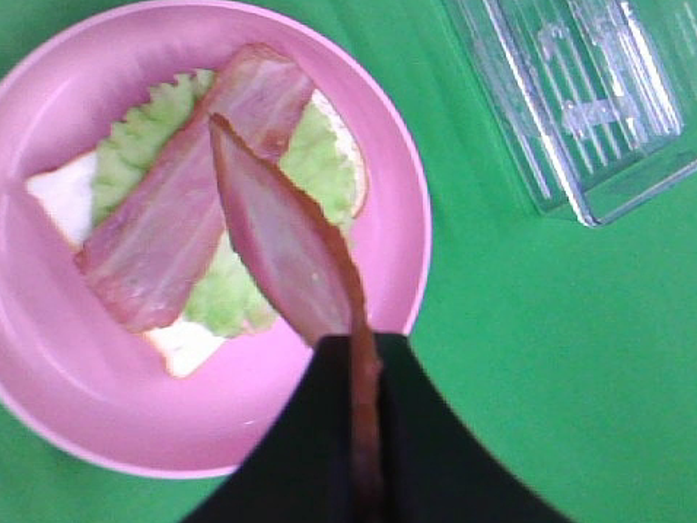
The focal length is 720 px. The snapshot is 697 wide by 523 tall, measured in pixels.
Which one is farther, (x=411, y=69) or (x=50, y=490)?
(x=411, y=69)

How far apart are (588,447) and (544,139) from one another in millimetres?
185

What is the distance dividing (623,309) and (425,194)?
0.163 m

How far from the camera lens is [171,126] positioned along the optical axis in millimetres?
309

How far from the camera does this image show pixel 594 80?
42.1cm

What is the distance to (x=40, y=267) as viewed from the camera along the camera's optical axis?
31.6 cm

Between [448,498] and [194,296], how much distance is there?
25.4cm

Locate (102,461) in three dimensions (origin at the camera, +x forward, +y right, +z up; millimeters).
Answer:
(298, -98, -79)

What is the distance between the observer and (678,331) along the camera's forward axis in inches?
17.63

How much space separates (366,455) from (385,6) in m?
0.326

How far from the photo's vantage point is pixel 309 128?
0.330m

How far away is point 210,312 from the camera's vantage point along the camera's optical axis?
31.9 centimetres

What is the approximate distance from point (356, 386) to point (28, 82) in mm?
252

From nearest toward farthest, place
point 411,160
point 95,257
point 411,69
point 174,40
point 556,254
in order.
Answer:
point 95,257
point 174,40
point 411,160
point 411,69
point 556,254

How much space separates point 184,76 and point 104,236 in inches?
3.01

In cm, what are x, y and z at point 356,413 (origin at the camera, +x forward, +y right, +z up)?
(9.6, 0.1, -2.0)

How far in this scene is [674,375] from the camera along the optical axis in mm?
447

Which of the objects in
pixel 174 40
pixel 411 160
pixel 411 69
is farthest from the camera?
pixel 411 69

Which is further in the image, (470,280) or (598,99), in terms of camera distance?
(598,99)

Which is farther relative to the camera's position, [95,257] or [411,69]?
[411,69]

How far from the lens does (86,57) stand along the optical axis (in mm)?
310

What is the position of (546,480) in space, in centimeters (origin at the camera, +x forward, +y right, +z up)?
(41.6, 11.0, -12.1)

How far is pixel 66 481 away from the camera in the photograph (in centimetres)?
32.9
